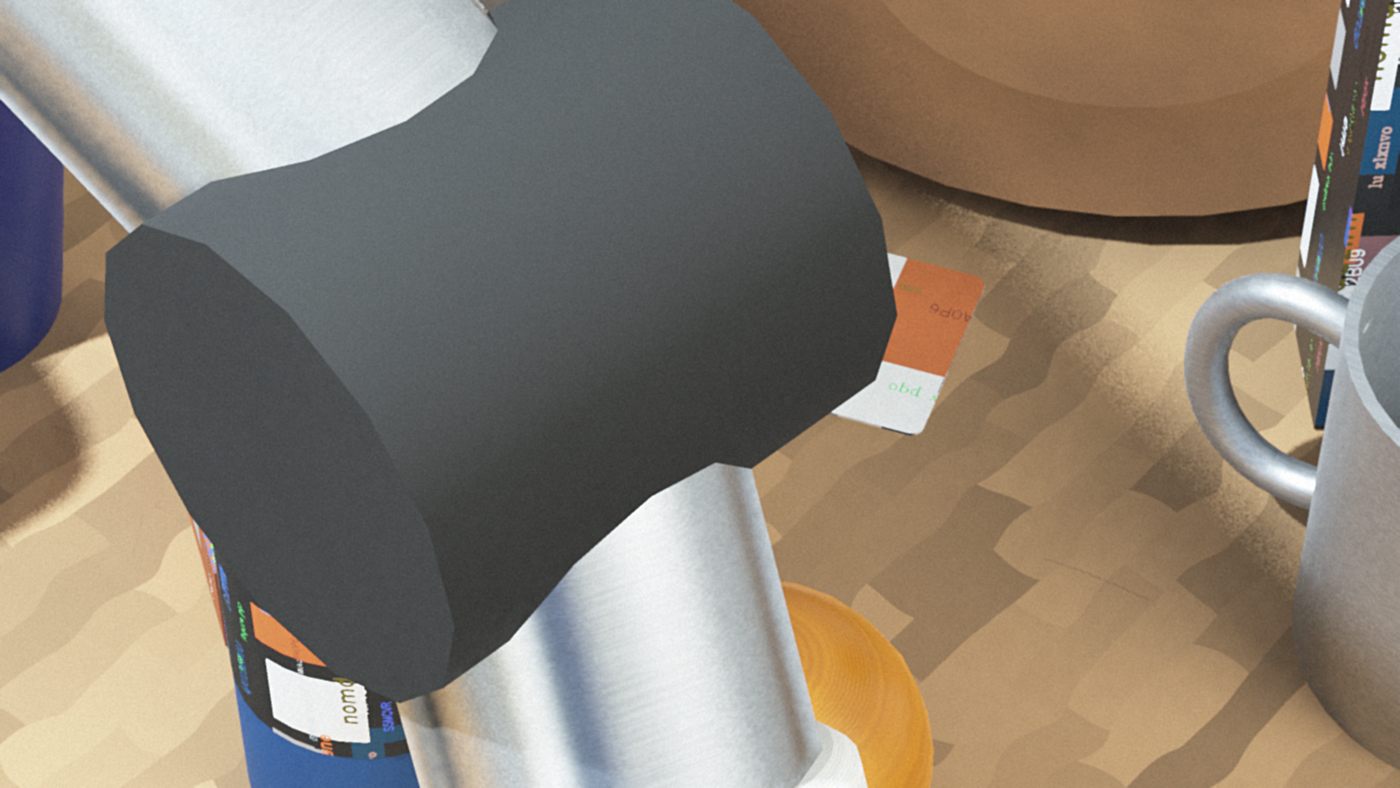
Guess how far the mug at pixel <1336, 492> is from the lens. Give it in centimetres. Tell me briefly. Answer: Somewhere near 79.8 cm.
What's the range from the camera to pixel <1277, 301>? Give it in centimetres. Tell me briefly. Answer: Close to 80.9 cm.
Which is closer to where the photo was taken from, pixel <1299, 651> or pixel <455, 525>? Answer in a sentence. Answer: That would be pixel <455, 525>.
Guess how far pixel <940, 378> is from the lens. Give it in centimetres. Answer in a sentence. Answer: That's 90.1 cm.
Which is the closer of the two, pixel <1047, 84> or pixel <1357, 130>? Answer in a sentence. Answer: It's pixel <1357, 130>.
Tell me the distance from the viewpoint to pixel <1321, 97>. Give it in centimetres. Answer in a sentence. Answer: It's roughly 95.3 cm from the lens.
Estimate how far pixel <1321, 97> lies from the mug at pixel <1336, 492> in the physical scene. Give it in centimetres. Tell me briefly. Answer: About 18.3 cm.
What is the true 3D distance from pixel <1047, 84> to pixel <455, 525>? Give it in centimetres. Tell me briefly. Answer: Straight line: 51.2 cm.
